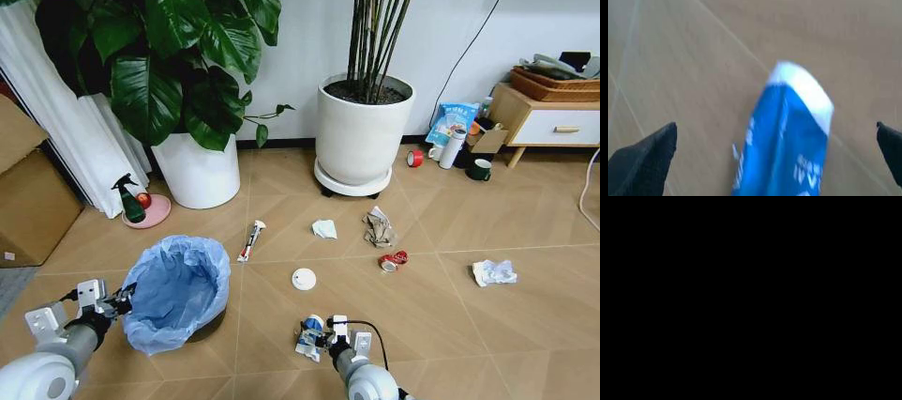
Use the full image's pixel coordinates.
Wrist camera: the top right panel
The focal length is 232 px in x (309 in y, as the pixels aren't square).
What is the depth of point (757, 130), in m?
0.19
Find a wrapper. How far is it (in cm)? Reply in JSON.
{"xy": [782, 182], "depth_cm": 17.5}
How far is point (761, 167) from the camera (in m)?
0.19
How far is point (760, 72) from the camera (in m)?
0.26
